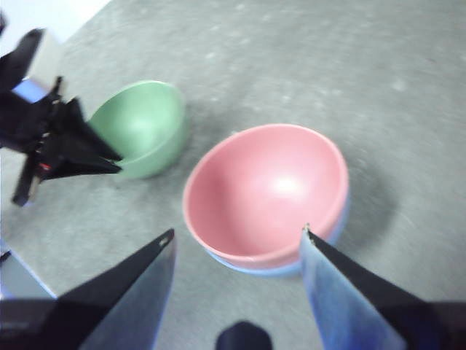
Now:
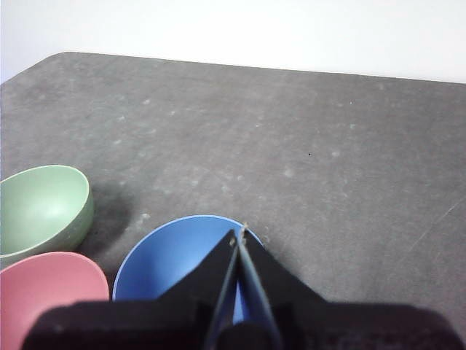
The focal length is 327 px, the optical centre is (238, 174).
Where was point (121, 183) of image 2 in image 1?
[213, 99]
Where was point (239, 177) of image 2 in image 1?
[336, 91]
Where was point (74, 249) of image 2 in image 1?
[173, 162]
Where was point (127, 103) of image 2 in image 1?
[221, 10]
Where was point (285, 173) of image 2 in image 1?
[394, 85]
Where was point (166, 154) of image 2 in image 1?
[258, 66]
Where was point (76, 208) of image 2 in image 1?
[174, 125]
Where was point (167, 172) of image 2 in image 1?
[257, 87]
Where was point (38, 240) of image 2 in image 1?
[145, 153]
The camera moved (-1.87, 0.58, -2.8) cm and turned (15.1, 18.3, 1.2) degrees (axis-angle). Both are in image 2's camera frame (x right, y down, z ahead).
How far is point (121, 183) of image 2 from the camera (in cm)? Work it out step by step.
Same point in image 1: (213, 99)
Lens distortion: small
With the camera's turn undone = (213, 99) rotated by (-15.1, -18.3, -1.2) degrees = (102, 186)
Shift in x = 102 - 121 = -19 px
Pixels from centre = 102 - 238 = -136 px
Depth = (focal length × move right - pixels from centre × move ahead) / shift = (327 × (-1.87) - (-136) × (-2.8)) / (-19) = (-611.49 - 380.8) / (-19) = -992.29 / (-19) = 52.2 cm
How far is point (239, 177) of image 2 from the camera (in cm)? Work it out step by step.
Same point in image 1: (336, 91)
Lens distortion: small
With the camera's turn undone = (336, 91) rotated by (-15.1, -18.3, -1.2) degrees = (226, 180)
Shift in x = 226 - 239 = -13 px
Pixels from centre = 226 - 238 = -12 px
Depth = (focal length × move right - pixels from centre × move ahead) / shift = (327 × (-1.87) - (-12) × (-2.8)) / (-13) = (-611.49 - 33.6) / (-13) = -645.09 / (-13) = 49.6 cm
